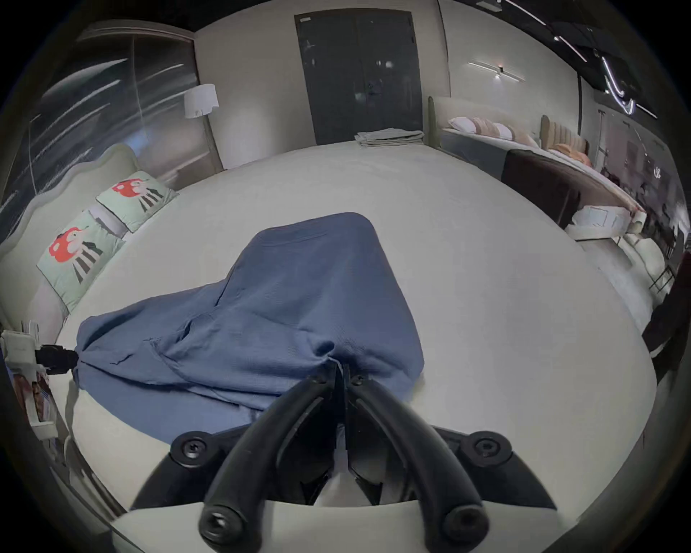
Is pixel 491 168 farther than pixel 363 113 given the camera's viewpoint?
No

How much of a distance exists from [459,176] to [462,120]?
232.2 cm

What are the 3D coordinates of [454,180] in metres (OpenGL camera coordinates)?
(0.252, 0.225, -0.398)

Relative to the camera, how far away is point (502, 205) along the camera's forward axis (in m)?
0.305

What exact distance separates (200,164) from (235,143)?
0.586m

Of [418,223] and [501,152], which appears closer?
[418,223]

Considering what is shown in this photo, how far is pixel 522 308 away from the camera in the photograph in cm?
15.4

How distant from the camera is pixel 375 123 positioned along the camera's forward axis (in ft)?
7.013

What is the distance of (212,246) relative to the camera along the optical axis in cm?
30.4

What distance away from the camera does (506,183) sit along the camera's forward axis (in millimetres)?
1144

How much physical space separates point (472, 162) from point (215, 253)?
2.201 meters

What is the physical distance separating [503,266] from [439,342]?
138 millimetres

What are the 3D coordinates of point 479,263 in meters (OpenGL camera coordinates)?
(0.156, 0.016, -0.204)

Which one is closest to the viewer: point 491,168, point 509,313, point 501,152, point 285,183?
point 509,313

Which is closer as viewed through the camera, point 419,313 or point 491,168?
point 419,313

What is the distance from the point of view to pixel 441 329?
15.8 centimetres

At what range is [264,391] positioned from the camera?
0.114 meters

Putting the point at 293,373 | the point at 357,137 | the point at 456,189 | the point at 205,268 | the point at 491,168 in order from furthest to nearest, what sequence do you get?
the point at 491,168
the point at 357,137
the point at 456,189
the point at 205,268
the point at 293,373

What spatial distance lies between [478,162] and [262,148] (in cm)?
251.9

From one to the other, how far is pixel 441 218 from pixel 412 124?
2808 millimetres

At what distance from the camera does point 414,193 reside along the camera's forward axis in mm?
350

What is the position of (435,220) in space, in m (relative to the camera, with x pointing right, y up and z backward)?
(0.132, 0.084, -0.275)

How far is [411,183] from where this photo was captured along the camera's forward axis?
39.4 centimetres
